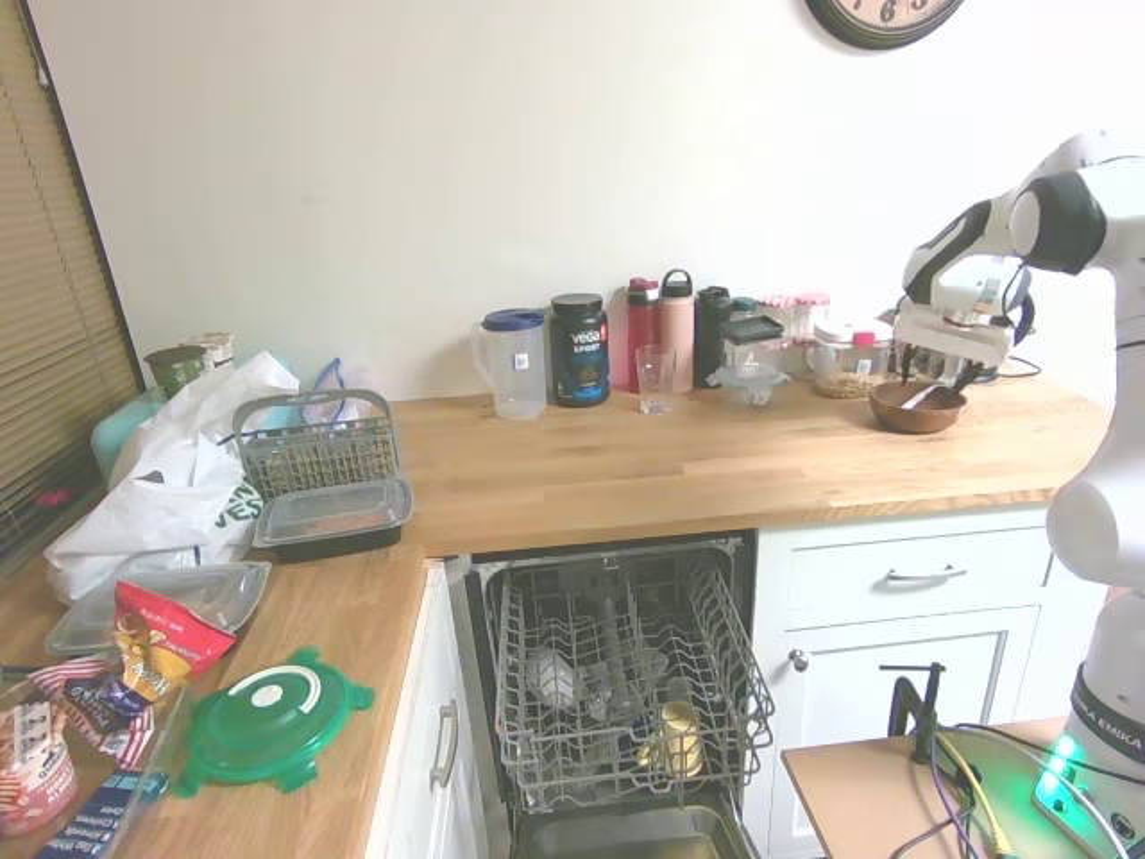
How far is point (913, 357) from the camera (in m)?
1.33
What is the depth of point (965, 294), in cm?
110.0
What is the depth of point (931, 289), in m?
1.11
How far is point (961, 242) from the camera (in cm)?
97.9
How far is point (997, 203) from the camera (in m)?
0.94
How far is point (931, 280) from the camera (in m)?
1.09
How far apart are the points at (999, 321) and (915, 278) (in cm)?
21.5
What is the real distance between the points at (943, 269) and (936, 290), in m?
0.06
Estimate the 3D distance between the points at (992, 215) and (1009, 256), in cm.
6.0
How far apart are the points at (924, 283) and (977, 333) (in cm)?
22.7
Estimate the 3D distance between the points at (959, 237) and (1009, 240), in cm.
7.4
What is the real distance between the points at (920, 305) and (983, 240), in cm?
20.0
